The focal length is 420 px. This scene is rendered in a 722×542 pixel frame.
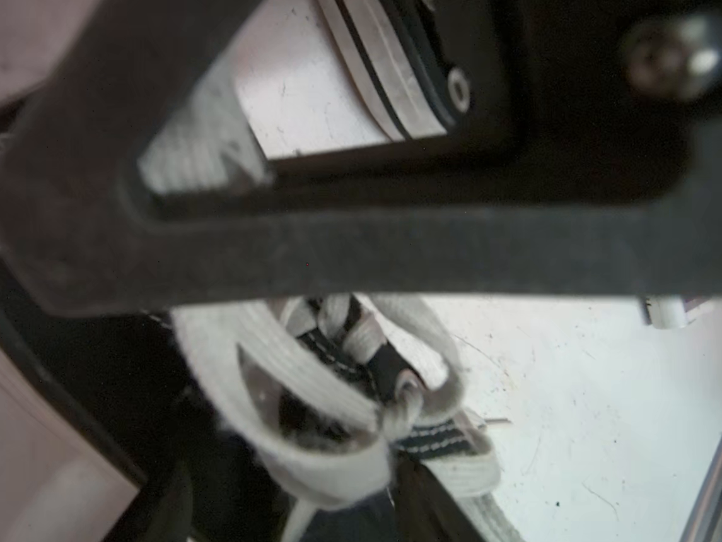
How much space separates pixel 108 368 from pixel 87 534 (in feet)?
0.161

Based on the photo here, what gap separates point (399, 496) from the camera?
0.096 meters

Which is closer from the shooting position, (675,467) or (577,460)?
(577,460)

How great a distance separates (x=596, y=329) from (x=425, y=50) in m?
0.174

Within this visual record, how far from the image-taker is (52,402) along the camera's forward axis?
8.6 cm

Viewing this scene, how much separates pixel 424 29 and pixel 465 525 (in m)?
0.150

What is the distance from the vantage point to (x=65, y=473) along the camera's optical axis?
4.11 inches

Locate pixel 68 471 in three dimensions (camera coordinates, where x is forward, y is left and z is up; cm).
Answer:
(10.5, 7.9, -5.1)

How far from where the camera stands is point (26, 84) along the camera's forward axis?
0.253 feet

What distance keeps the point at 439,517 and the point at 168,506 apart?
0.051 m

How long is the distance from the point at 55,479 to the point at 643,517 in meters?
0.281

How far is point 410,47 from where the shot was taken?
15.8cm

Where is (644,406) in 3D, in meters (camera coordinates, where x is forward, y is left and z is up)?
(0.273, -0.155, -0.070)

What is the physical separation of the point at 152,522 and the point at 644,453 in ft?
0.902

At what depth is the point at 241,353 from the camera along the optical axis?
60 millimetres

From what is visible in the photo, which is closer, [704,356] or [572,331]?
[572,331]

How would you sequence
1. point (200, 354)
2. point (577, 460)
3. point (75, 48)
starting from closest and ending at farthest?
1. point (75, 48)
2. point (200, 354)
3. point (577, 460)

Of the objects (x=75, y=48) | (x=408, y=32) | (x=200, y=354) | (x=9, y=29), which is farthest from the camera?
(x=408, y=32)

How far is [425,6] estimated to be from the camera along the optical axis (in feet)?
0.540

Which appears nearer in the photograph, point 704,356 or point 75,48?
point 75,48

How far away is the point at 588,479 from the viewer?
9.24 inches

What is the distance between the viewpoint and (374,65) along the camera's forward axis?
0.163m

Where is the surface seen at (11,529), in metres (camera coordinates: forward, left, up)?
(0.097, 0.088, -0.061)
